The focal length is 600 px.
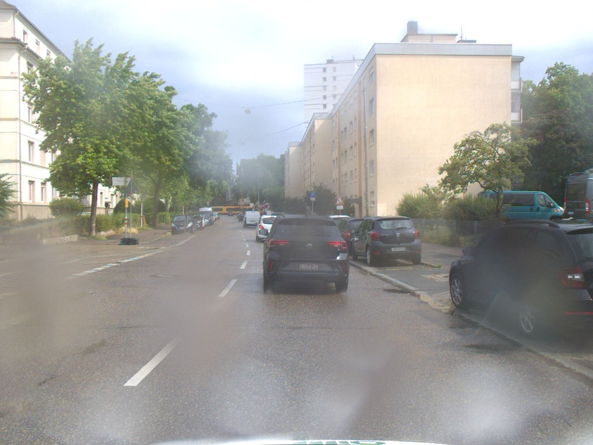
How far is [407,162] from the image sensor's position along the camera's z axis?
2121 inches

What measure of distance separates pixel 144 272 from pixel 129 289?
380cm

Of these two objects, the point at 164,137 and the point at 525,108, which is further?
the point at 525,108

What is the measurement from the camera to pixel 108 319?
886 cm

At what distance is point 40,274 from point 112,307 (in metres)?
6.14

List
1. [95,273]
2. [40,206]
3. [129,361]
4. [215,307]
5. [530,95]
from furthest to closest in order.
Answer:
[530,95]
[40,206]
[95,273]
[215,307]
[129,361]

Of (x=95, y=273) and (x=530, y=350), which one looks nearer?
(x=530, y=350)

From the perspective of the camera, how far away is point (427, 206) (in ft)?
123

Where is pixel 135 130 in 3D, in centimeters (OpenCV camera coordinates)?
(-939, -511, 3512)

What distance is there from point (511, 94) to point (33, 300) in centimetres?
5176

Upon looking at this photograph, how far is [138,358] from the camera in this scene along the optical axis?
6.44 m

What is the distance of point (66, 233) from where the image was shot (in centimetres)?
3247

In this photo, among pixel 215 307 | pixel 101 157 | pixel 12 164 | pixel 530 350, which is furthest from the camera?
pixel 12 164

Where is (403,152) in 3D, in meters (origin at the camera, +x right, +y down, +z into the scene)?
(9.70, -6.06, 53.81)

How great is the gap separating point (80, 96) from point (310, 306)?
88.5ft

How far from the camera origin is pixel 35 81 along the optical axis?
1333 inches

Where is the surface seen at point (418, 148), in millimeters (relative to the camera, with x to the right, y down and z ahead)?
(11088, -6419, 53925)

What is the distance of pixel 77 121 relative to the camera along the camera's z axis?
36382 mm

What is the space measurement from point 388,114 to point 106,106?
89.3 feet

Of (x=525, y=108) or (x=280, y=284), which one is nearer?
(x=280, y=284)

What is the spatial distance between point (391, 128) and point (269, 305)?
44896mm

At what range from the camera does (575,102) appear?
183ft

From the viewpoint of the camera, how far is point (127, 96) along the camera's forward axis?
105ft
